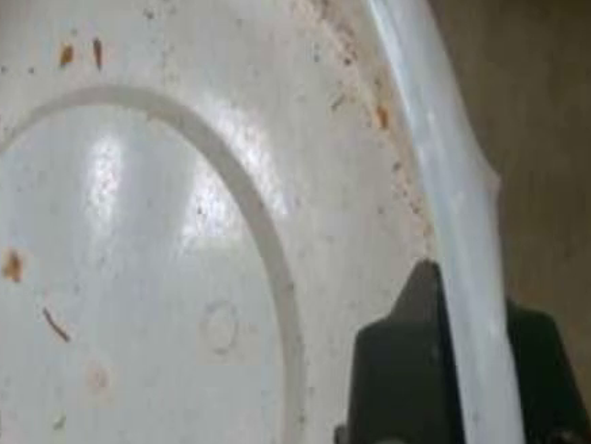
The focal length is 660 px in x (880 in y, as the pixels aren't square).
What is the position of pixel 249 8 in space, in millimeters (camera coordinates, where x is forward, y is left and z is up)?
(173, 11, 41)

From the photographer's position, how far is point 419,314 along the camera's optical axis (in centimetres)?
11.9

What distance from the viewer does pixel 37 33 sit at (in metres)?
0.193

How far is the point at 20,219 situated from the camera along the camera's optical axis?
195mm

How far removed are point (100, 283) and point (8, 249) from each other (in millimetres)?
30

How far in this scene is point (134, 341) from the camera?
183 millimetres

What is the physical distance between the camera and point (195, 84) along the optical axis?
0.179m

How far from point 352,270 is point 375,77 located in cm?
3.6

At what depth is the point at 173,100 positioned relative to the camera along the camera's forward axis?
0.181 meters

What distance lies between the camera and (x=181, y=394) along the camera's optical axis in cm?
17.9

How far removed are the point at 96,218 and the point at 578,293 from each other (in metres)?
0.656

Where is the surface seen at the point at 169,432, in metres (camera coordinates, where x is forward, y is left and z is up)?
(0.180, 0.032, -0.042)

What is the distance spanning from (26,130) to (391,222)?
0.343 feet

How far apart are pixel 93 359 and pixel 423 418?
115 mm

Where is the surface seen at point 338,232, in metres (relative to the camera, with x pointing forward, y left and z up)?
(0.167, -0.012, -0.002)

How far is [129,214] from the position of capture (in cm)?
18.3

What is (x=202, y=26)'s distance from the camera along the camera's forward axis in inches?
7.00
